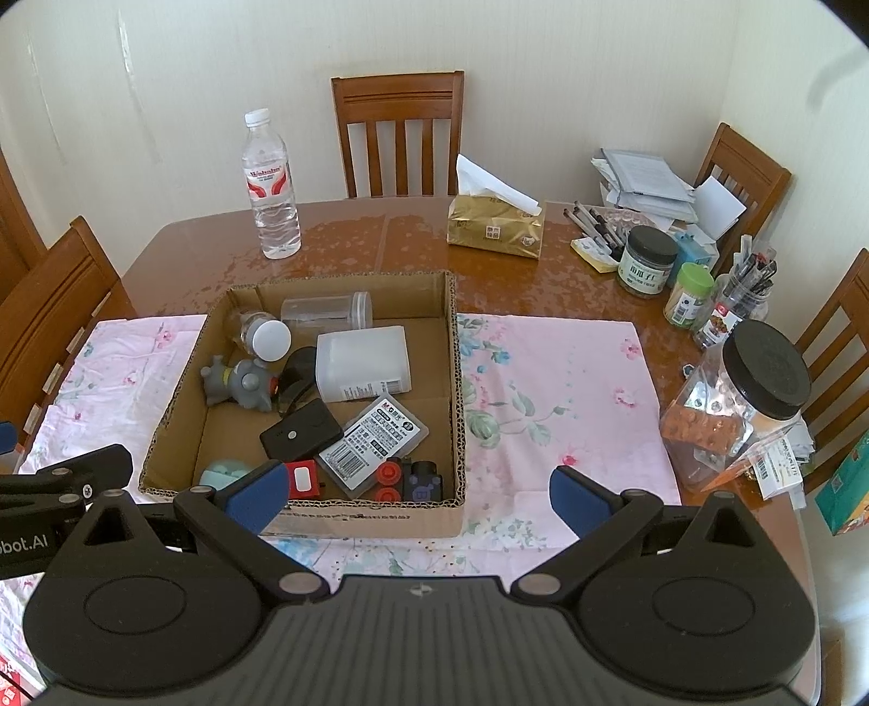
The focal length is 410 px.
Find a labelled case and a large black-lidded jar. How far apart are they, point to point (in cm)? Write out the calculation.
Labelled case: pixel (372, 437), depth ≈ 33.6 cm
Large black-lidded jar: pixel (744, 402), depth ≈ 23.8 cm
Gap in the image plane ≈ 29.2 cm
Depth gap = 33.6 − 23.8 = 9.8 cm
Total distance = √(gap in the image plane² + depth gap²) = √(29.2² + 9.8²) = 30.8 cm
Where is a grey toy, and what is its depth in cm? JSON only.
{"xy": [239, 383], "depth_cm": 34.6}
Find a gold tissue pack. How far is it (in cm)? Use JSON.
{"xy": [497, 231], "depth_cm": 52.0}
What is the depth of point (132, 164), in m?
1.120
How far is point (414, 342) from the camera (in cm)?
42.8
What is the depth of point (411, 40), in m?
0.891
